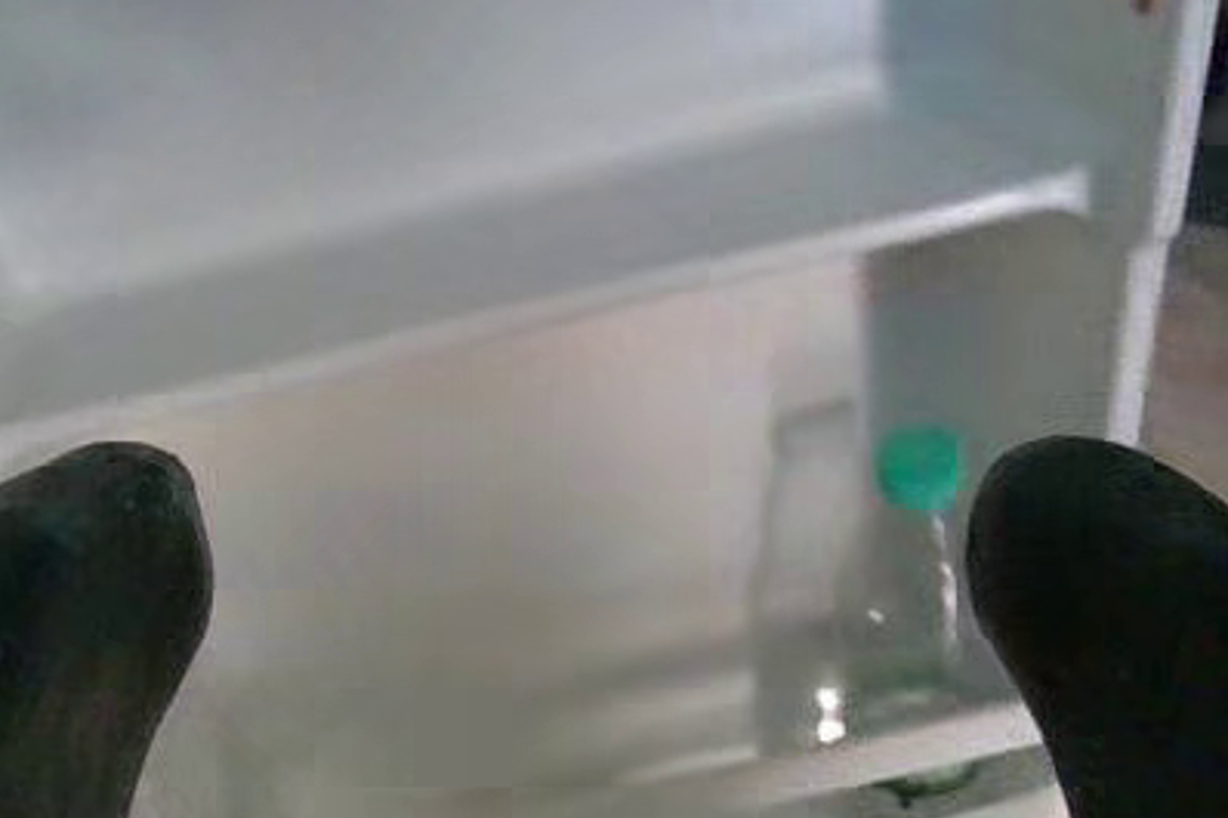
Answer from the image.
(1) What's the actual width across the green cap? I need it in metres. Roughly is fine.
Solution: 0.03
(2) How far away does the green cap sit from the point where this was shot? I need it in metres. Roughly is fine.
Solution: 0.43
